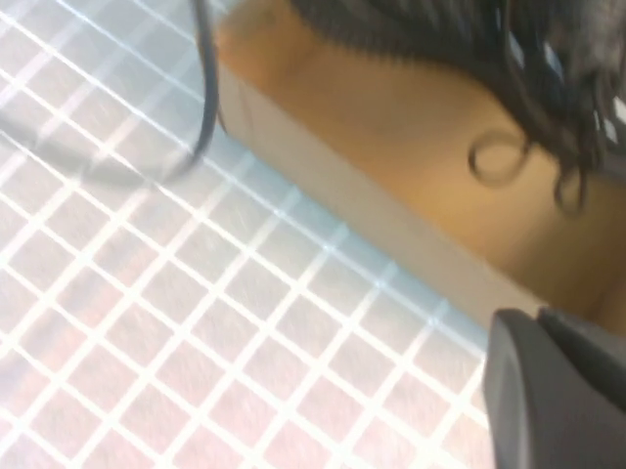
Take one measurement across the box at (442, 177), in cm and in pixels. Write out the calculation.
Real span ≈ 33.7 cm
Edges: (224, 20), (614, 301)
Span in pixels = √((614 - 224)² + (301 - 20)²) = 481 px
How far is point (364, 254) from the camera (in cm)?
45.3
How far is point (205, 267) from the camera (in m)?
0.449
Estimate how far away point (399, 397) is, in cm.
42.5
